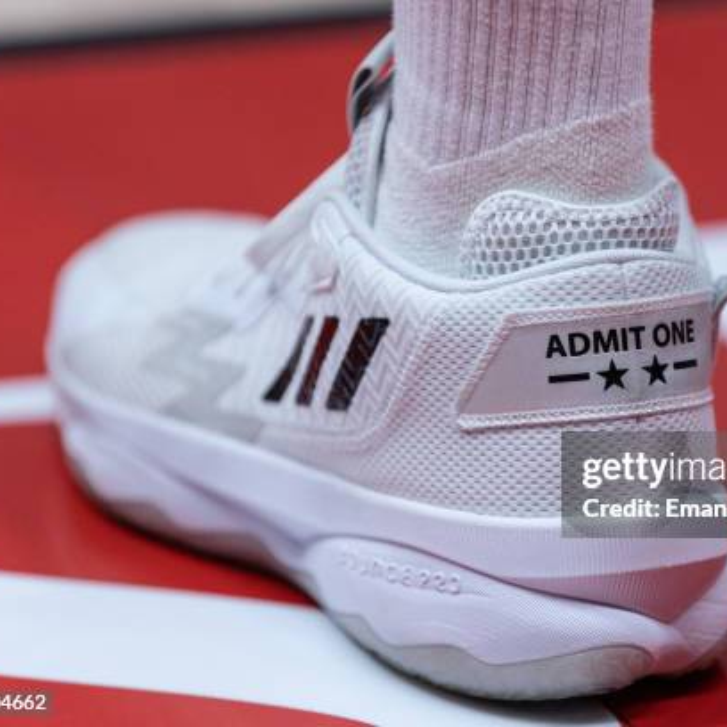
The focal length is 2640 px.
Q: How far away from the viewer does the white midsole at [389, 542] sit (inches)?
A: Around 36.5 inches.
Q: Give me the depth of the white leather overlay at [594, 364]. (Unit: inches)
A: Somewhere near 34.4 inches.
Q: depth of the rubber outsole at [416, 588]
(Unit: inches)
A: I'd say 35.9 inches.
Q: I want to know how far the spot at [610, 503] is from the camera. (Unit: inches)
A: It's 34.7 inches away.
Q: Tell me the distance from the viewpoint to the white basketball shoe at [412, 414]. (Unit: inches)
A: Somewhere near 35.6 inches.
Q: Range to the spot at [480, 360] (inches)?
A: Roughly 34.6 inches from the viewpoint.
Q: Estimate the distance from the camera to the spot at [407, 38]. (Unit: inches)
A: Somewhere near 36.0 inches.
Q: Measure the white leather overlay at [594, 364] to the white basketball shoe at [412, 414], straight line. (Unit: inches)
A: 2.8 inches or so.
